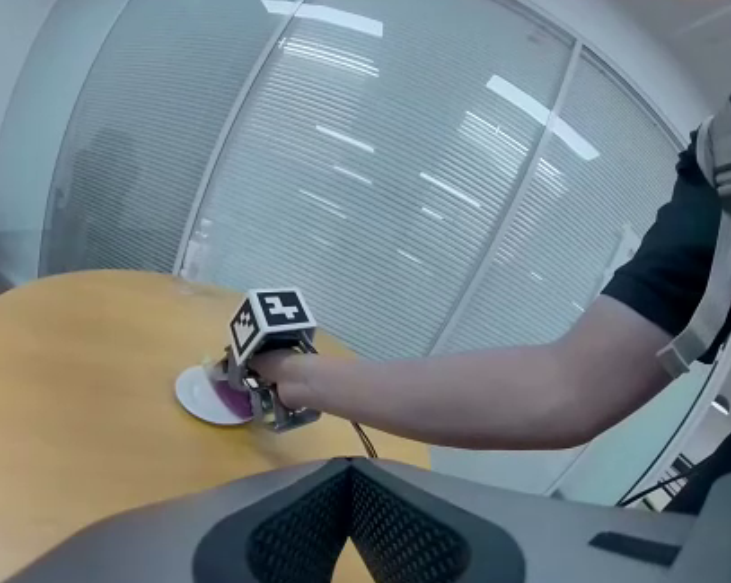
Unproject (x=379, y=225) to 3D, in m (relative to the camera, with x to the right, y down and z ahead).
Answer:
(0.053, -0.242, 0.981)

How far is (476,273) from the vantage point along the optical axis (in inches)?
38.84

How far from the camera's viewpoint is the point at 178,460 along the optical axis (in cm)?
26.1

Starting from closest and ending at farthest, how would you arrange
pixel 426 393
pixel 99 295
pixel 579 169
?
1. pixel 426 393
2. pixel 99 295
3. pixel 579 169

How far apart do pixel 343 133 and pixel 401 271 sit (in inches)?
21.80

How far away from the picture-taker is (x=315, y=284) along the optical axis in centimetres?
101.5

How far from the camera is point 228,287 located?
3.138 feet

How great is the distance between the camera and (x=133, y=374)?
1.149ft

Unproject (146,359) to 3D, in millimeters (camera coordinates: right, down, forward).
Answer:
(-402, 117, 397)

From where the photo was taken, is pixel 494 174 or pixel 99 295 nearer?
pixel 99 295

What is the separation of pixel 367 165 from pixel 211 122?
677mm

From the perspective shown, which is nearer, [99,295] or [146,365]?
[146,365]

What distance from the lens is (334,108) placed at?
924 millimetres

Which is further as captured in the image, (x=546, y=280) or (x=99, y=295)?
(x=546, y=280)

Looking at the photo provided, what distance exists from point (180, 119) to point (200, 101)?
0.115 m

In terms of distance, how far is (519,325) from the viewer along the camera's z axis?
40.03 inches

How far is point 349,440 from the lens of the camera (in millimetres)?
472

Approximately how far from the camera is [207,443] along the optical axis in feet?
1.019

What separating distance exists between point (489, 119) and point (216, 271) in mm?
1222

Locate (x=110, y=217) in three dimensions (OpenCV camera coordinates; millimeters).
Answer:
(-1220, -397, 993)

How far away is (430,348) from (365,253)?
44.7 centimetres

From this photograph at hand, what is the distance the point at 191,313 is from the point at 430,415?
2.223 ft

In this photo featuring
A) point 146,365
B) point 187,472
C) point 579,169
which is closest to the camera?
point 187,472
